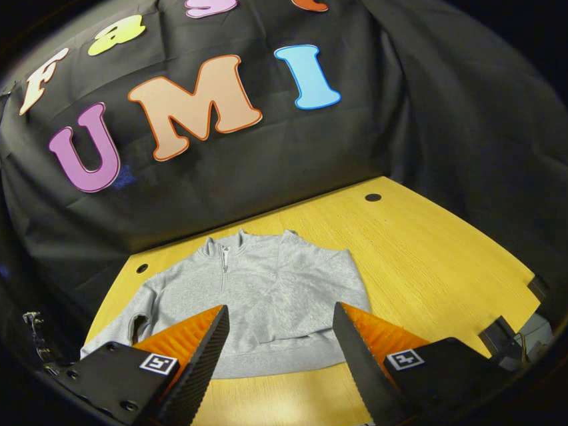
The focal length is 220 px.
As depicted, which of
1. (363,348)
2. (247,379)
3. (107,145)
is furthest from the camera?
(107,145)

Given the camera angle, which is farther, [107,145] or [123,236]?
[123,236]

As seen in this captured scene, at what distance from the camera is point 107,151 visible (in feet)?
1.574

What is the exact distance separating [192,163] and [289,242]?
418mm

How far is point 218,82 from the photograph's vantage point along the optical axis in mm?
531

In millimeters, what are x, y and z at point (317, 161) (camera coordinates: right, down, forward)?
(116, -207, 722)

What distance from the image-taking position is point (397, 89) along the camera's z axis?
0.651 meters

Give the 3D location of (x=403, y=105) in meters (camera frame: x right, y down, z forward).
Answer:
(0.512, -0.524, 0.699)

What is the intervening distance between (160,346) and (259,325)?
28.7cm

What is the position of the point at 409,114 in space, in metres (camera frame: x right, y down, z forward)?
(0.542, -0.486, 0.712)

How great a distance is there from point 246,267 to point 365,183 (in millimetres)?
599

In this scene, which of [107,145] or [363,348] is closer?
[363,348]

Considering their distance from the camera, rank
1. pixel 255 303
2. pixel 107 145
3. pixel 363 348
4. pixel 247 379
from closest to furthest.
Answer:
pixel 363 348
pixel 247 379
pixel 255 303
pixel 107 145

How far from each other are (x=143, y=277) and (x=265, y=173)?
57.8 cm

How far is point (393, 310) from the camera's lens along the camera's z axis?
306mm

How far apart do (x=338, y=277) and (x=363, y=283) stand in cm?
5.3

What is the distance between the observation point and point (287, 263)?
468mm

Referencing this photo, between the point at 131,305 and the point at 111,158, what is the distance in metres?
0.515

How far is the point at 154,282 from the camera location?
497 millimetres

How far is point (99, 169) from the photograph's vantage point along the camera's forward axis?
489 millimetres

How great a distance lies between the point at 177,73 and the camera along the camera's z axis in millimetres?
471

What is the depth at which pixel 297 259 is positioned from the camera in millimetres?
479
